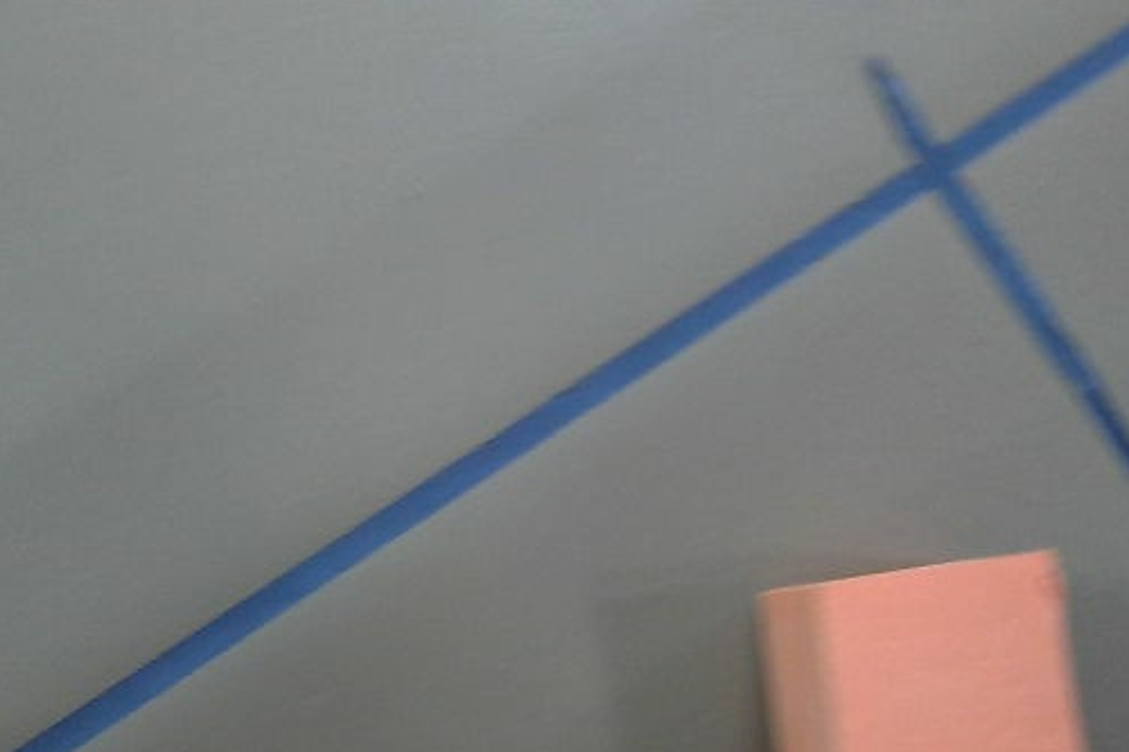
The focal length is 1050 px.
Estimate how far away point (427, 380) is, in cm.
29.6
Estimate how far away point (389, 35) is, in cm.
30.3
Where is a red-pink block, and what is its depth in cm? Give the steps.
Location: (922, 685)
Edges: (771, 722), (1070, 676)
Apparent size = √((1070 − 771)² + (722 − 676)²) = 303 px
Real size ≈ 7.7 cm
Depth = focal length × real size / apparent size = 1050 × 7.7 / 303 = 26.7 cm
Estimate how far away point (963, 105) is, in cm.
31.0
